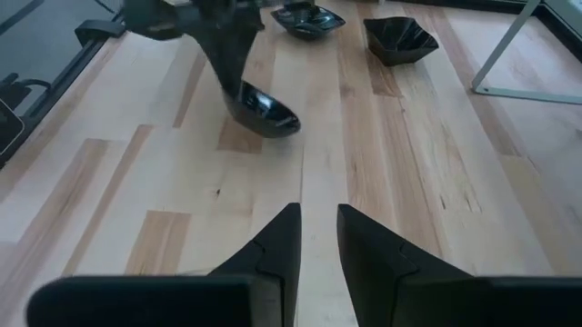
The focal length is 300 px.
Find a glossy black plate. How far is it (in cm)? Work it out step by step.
Location: (261, 113)
Edge pixels: (250, 129), (270, 96)
Size in the image = √((270 − 250)² + (129 − 96)²) = 39 px
True size ≈ 3.9 cm
Depth = focal length × true size / size in the image = 300 × 3.9 / 39 = 30.0 cm
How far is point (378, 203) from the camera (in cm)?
27.9
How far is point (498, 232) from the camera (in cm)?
27.1
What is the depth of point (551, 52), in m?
0.486
